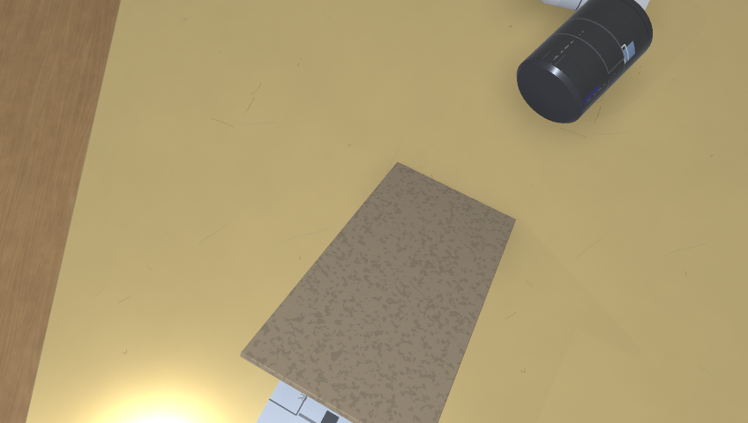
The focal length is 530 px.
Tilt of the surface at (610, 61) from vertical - 49°
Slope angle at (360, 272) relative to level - 34°
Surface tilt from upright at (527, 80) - 0°
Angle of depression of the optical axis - 73°
